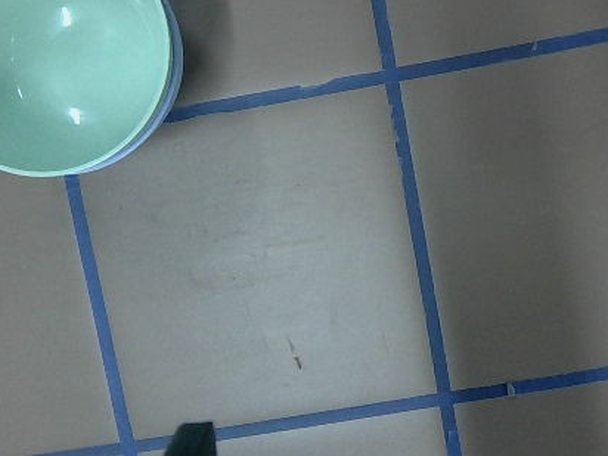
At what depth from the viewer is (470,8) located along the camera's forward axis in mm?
458

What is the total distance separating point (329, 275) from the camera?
50.0 centimetres

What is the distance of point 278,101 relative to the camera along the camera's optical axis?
485 mm

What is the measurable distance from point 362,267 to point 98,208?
0.645ft

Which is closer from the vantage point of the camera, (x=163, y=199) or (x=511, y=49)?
(x=511, y=49)

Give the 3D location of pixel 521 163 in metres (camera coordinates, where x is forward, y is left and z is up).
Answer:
(0.471, -0.154, 0.046)

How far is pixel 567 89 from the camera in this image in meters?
0.46

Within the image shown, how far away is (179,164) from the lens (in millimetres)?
501

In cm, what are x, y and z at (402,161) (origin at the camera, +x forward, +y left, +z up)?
(48.1, -7.0, 4.7)

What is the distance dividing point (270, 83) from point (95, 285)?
0.20 metres

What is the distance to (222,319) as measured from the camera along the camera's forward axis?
0.52 metres

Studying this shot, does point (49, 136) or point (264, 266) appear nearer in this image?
point (49, 136)

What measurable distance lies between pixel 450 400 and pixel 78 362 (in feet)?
0.91

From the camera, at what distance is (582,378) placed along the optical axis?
49.0cm

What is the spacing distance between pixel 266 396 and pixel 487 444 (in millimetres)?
168

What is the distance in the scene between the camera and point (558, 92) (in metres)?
0.46

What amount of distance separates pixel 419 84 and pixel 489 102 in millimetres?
50

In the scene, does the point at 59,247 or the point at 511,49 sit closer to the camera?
the point at 511,49

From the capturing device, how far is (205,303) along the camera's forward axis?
1.690 ft

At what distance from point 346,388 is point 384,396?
29 mm

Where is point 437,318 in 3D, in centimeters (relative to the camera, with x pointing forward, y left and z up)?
(49.6, -9.7, -6.6)
